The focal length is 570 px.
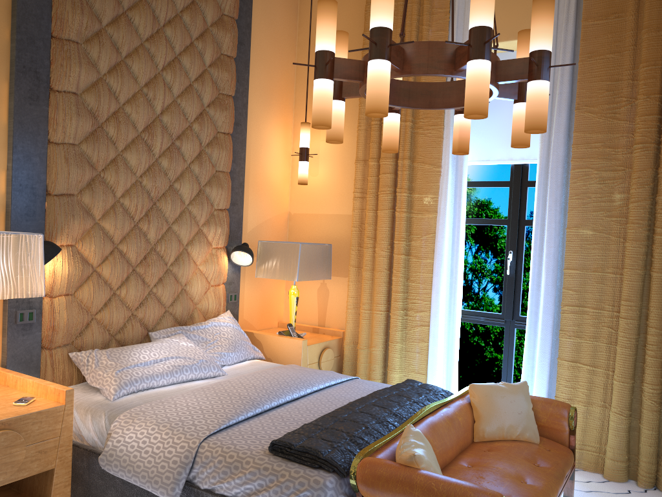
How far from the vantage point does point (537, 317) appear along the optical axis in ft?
13.4

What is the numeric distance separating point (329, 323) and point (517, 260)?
1.69 meters

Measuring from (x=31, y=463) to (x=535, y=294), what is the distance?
3246 millimetres

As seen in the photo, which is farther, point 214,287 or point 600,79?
point 214,287

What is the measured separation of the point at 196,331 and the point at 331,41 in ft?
7.81

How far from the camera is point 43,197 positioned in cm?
322

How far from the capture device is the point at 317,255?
462cm

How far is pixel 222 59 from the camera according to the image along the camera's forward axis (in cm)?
433

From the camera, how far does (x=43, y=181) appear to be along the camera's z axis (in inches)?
127

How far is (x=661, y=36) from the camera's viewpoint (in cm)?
355

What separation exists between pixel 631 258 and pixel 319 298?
253 cm

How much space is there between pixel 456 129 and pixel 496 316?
81.2 inches

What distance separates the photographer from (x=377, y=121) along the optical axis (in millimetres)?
4583

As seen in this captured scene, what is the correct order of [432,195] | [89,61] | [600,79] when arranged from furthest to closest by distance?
1. [432,195]
2. [600,79]
3. [89,61]

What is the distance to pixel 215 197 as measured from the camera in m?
4.34

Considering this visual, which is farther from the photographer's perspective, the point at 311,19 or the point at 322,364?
the point at 311,19

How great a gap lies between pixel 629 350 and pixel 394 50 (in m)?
2.57

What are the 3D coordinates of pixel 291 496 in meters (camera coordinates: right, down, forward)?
(-0.16, 0.94, 2.29)

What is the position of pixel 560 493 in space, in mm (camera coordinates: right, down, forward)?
(1149, 1166, 2873)

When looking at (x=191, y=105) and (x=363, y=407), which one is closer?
(x=363, y=407)

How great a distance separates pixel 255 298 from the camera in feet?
16.3

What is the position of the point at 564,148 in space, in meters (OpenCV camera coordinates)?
(1.60, -0.77, 3.92)

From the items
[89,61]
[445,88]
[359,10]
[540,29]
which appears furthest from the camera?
[359,10]
